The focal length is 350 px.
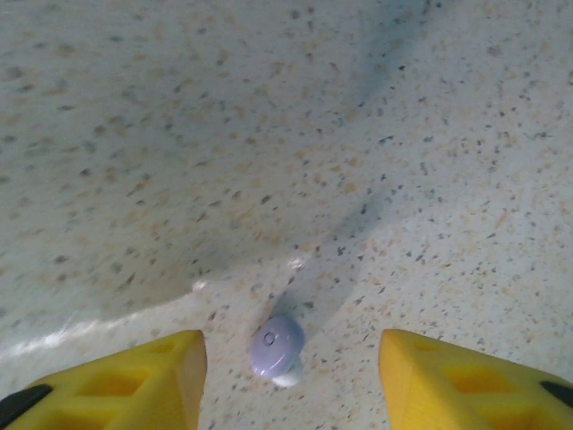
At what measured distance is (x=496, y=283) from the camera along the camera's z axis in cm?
16.1

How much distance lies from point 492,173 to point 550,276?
0.075 meters

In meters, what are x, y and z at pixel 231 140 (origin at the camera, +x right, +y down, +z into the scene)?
(-0.016, -0.023, 0.102)

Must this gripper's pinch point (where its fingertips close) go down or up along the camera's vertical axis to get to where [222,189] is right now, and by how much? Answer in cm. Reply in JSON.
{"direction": "up", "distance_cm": 4.3}

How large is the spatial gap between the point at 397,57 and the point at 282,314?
0.310 ft

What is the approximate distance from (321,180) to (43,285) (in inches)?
3.42

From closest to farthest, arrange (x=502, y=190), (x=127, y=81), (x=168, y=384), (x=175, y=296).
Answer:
(x=168, y=384), (x=127, y=81), (x=175, y=296), (x=502, y=190)

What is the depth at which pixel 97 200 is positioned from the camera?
0.094 meters

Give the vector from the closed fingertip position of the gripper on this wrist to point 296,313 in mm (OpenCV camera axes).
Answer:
(2, 0, 34)

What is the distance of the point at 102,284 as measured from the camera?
0.332 ft

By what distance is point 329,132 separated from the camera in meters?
0.111

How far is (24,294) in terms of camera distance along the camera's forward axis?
95 mm

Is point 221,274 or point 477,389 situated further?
point 221,274

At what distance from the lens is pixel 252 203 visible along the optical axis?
110 mm

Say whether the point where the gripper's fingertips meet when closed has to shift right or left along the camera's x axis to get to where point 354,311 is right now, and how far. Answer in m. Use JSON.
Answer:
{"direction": "right", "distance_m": 0.024}

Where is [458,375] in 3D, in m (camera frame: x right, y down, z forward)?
(0.035, 0.032, 0.070)

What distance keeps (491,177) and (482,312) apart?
6.5 centimetres

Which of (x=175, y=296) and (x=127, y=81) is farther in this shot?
(x=175, y=296)

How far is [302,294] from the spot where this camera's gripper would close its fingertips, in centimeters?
3.4

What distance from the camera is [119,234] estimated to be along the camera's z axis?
0.325 feet

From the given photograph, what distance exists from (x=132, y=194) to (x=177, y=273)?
2.8 cm

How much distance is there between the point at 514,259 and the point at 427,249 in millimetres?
53

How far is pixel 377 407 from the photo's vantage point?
15.7 cm

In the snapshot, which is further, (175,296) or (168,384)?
(175,296)

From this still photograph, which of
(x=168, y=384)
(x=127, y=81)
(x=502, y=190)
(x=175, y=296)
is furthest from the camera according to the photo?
(x=502, y=190)

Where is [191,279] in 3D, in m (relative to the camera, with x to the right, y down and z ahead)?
(-0.030, 0.019, 0.110)

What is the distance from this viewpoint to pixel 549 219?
16.0 cm
